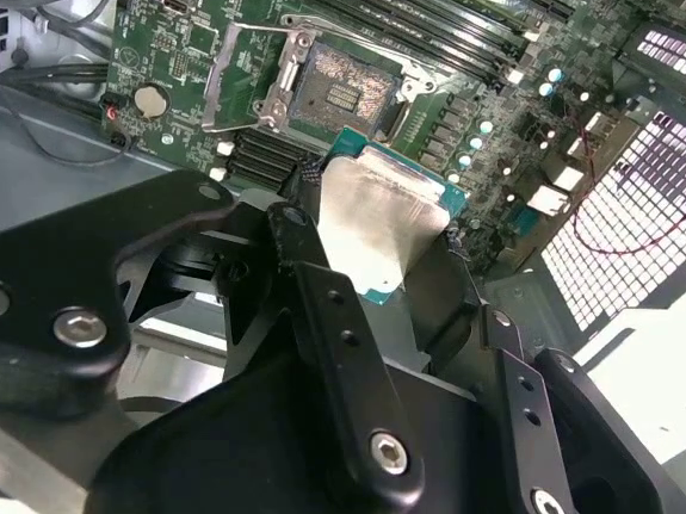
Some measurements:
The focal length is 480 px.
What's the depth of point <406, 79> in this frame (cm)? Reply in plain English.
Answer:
It's 29.1 cm away.
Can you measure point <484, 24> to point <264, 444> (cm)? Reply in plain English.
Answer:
About 27.7 cm, straight-line.
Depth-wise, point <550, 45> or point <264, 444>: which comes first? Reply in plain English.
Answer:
Point <264, 444> is closer.
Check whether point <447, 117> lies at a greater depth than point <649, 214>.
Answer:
yes
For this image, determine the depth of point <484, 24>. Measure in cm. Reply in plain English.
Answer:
It's about 27.0 cm away.
